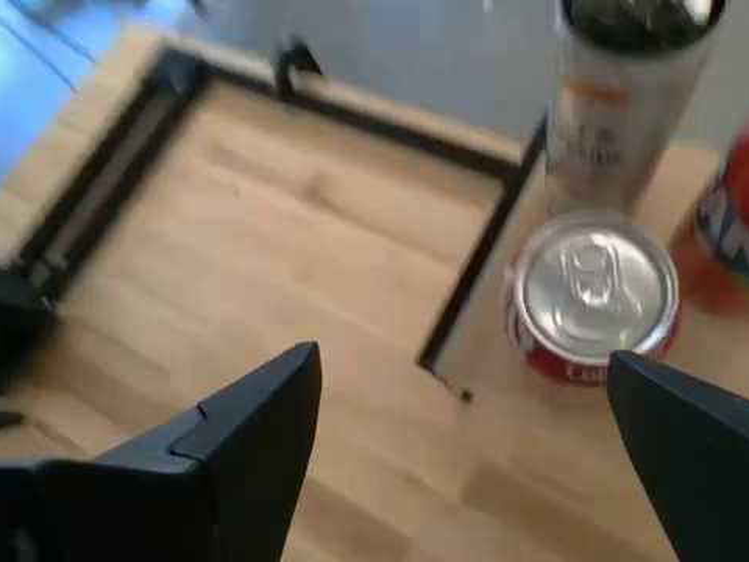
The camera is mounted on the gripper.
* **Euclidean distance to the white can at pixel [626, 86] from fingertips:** 12 centimetres.
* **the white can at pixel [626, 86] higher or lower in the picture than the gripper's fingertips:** Higher.
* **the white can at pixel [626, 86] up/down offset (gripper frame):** Up by 6 centimetres.
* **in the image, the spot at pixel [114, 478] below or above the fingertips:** Below.
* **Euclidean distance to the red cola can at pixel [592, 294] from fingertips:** 8 centimetres.
